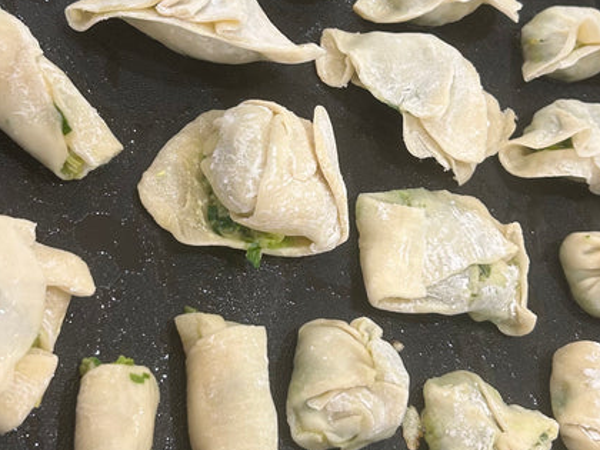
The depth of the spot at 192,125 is 46.1cm.
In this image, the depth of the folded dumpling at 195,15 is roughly 44.8cm.
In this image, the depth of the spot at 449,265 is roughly 47.6cm.
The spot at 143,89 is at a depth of 46.2cm.
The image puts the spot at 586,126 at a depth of 52.5cm.
